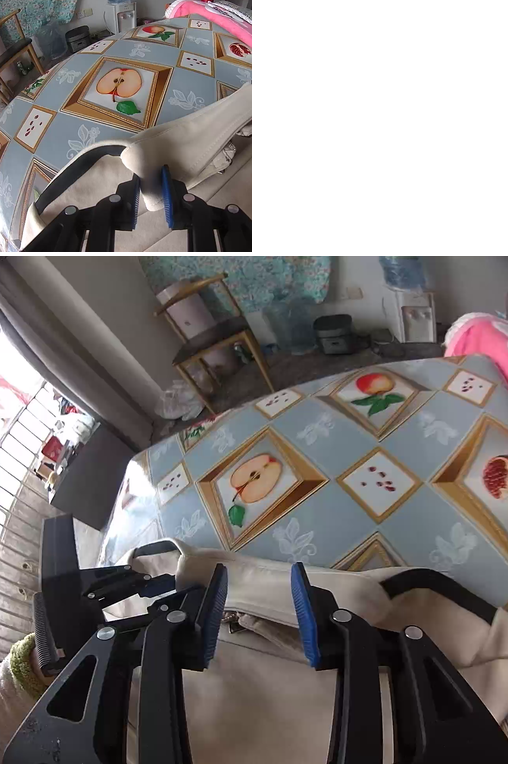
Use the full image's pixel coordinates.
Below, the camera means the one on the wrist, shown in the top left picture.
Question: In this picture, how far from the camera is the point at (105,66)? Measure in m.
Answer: 0.233 meters

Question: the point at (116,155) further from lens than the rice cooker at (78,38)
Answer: No

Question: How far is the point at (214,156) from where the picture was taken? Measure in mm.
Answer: 108 millimeters

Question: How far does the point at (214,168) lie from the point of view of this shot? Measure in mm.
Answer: 107 millimeters

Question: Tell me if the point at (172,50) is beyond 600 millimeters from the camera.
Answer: No

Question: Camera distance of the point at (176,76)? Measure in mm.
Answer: 202 millimeters

